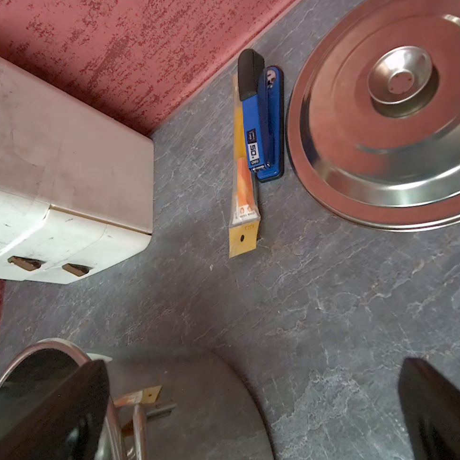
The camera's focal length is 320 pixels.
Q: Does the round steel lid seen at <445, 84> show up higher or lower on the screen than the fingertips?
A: The round steel lid seen at <445, 84> is higher in the photo.
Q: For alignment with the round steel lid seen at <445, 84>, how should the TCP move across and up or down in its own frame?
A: The gripper should go 0.174 m right and 0.045 m up.
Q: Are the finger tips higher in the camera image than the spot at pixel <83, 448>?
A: Yes.
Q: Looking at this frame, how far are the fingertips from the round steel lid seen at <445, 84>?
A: Distance is 0.297 m.
